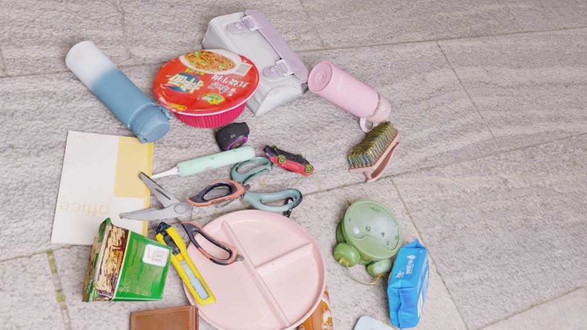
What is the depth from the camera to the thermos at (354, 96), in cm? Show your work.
Edges: (312, 68), (383, 121)
Actual size across the line of sight ≈ 17.8 cm
Size in the image = √((383 − 312)² + (121 − 68)²) = 89 px
Focal length ≈ 570 px
Distance = focal length × actual size ÷ size in the image = 570 × 17.8 ÷ 89 = 114.0 cm
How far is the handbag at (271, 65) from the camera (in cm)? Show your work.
Edges: (223, 15), (288, 102)
Actual size across the line of sight ≈ 21.6 cm
Size in the image = √((288 − 223)² + (102 − 15)²) = 109 px
Distance = focal length × actual size ÷ size in the image = 570 × 21.6 ÷ 109 = 113.0 cm
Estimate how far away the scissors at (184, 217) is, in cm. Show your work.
Edges: (123, 213), (232, 262)
Actual size across the line of sight ≈ 19.4 cm
Size in the image = √((232 − 123)² + (262 − 213)²) = 120 px
Distance = focal length × actual size ÷ size in the image = 570 × 19.4 ÷ 120 = 92.2 cm
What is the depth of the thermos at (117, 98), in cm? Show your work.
Edges: (73, 45), (164, 136)
Actual size across the line of sight ≈ 22.3 cm
Size in the image = √((164 − 73)² + (136 − 45)²) = 129 px
Distance = focal length × actual size ÷ size in the image = 570 × 22.3 ÷ 129 = 98.5 cm
